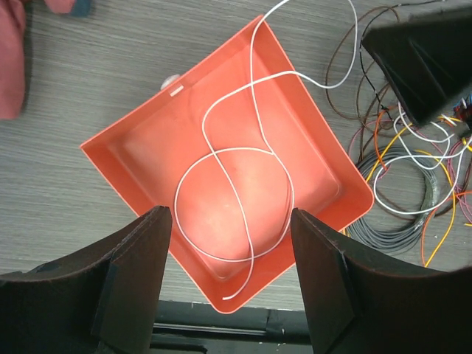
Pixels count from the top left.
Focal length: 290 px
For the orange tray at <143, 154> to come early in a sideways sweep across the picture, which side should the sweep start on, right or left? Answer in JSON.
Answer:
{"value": "left"}
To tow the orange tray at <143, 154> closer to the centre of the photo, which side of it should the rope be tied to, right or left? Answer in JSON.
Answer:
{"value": "right"}
